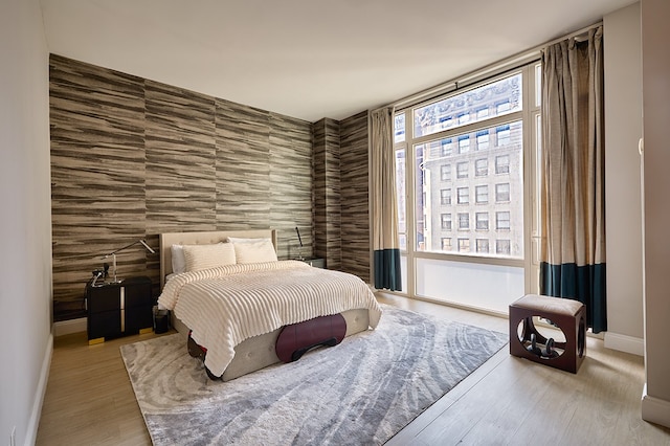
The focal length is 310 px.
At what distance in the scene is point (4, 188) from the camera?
1308mm

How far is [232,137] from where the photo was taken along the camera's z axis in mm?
4352

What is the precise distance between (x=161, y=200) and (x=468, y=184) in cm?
369

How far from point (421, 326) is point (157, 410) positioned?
7.91 ft

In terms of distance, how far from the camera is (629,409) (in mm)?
1816

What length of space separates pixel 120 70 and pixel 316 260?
134 inches

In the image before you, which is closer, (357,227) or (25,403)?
(25,403)

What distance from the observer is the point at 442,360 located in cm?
248

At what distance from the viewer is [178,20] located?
8.42 ft

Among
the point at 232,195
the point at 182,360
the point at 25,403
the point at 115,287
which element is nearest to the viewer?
the point at 25,403

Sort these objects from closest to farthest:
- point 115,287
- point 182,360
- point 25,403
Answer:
point 25,403
point 182,360
point 115,287

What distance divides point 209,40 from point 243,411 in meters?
3.00

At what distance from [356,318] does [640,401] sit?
201 centimetres

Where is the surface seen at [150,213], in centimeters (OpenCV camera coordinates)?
(-217, -12, 368)

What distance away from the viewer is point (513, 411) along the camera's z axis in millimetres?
1832

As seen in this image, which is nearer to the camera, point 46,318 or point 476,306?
point 46,318

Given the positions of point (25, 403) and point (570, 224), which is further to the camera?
point (570, 224)

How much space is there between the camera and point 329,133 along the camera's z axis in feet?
16.9

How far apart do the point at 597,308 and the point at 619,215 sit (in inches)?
32.0

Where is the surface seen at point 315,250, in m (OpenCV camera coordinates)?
(-0.33, 0.47, 5.28)

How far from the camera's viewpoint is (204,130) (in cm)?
409

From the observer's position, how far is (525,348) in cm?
250

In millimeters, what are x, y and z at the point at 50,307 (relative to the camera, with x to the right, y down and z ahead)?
(-2740, 812, 3025)
